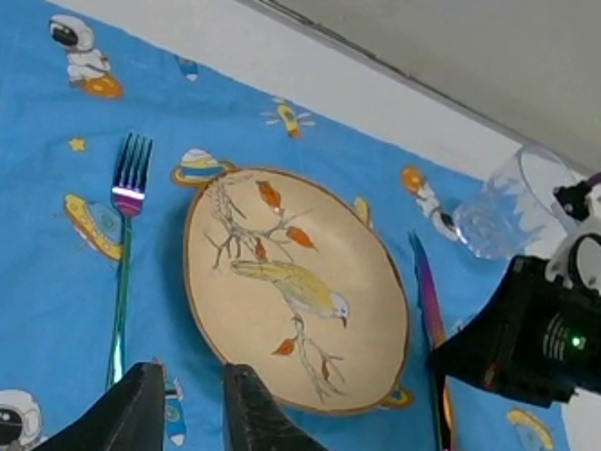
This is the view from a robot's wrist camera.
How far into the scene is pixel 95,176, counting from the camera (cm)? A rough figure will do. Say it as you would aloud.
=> Forty-eight centimetres
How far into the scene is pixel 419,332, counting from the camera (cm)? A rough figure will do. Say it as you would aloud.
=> Fifty-nine centimetres
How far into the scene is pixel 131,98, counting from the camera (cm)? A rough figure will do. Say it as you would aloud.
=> Fifty-four centimetres
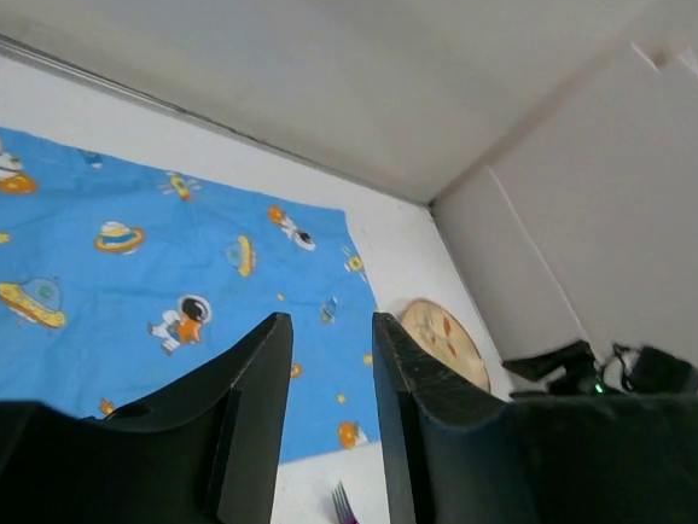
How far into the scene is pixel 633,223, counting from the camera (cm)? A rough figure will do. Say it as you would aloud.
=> Eighty centimetres
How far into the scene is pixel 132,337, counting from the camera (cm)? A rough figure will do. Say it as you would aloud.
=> Forty-two centimetres
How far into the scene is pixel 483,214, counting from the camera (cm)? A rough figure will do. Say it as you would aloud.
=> One hundred one centimetres
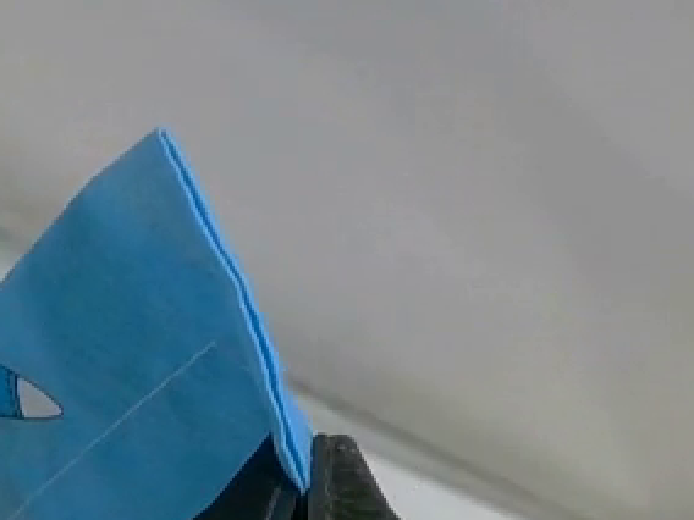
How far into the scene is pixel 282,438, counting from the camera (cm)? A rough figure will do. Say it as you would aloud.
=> Thirteen centimetres
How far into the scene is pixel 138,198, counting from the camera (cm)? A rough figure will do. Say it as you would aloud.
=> Seventeen centimetres
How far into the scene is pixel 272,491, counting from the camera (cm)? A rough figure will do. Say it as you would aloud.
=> Eleven centimetres
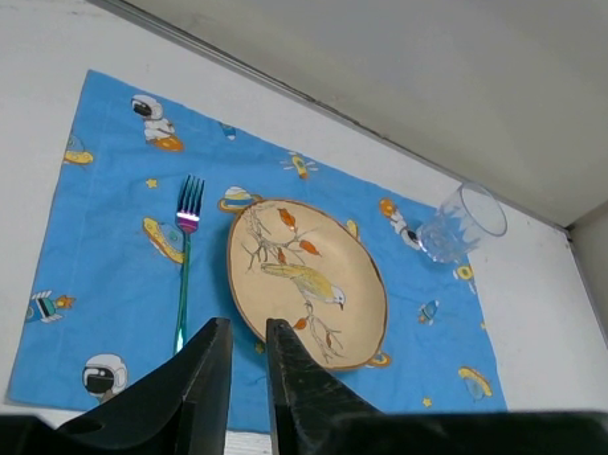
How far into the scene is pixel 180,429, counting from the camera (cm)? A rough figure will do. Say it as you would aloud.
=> Seven centimetres
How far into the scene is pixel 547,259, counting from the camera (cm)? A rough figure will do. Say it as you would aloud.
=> Ninety-one centimetres
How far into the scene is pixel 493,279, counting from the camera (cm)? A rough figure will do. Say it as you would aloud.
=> Seventy-eight centimetres
